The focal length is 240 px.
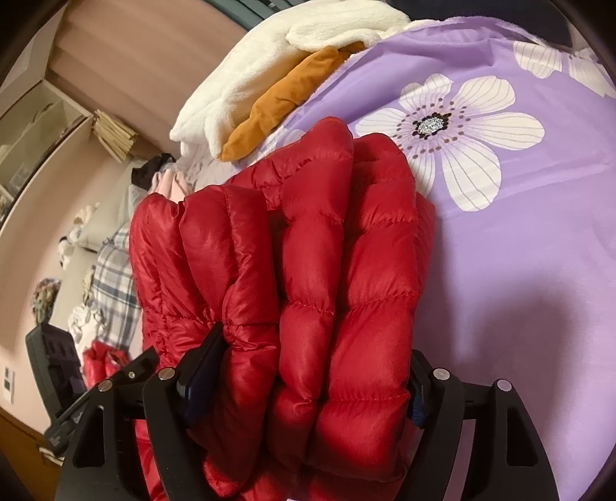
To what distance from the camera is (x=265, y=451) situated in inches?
3.24

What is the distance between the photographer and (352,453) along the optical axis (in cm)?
6.6

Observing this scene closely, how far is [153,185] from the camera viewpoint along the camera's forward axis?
1.997 ft

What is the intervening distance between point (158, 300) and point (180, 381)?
0.059 metres

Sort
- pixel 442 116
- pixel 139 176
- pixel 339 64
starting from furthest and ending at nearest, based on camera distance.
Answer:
pixel 139 176 → pixel 339 64 → pixel 442 116

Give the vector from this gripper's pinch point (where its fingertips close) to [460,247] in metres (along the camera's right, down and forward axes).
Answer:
(0.098, -0.048, 0.001)

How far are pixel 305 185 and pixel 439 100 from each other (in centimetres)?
24.4

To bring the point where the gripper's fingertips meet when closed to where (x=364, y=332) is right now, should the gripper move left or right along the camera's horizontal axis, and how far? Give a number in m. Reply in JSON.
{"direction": "right", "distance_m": 0.019}

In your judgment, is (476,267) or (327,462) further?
(476,267)

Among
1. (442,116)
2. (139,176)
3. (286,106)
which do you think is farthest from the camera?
(139,176)

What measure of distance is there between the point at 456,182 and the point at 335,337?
0.153 metres

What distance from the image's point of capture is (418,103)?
22.3 cm

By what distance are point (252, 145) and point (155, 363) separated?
0.378 meters

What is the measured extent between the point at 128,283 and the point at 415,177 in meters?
0.992

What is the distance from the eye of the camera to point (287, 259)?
9.7cm

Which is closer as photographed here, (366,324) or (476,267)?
(366,324)

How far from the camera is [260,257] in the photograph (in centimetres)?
9.5

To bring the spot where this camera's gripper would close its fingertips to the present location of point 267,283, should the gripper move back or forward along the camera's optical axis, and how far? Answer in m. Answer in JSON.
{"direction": "back", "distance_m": 0.034}

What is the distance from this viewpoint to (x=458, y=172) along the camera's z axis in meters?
0.152

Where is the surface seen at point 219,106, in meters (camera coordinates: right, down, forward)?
(-0.164, -0.296, 0.350)

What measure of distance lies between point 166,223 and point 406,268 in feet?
0.341

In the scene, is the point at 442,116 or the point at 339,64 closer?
the point at 442,116

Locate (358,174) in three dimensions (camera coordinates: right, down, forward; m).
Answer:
(0.027, -0.046, 0.115)

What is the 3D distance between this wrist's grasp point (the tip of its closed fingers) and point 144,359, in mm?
131

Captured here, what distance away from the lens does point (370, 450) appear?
0.062m

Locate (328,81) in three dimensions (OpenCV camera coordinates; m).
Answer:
(0.032, -0.272, 0.277)

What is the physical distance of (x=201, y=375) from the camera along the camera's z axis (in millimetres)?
75
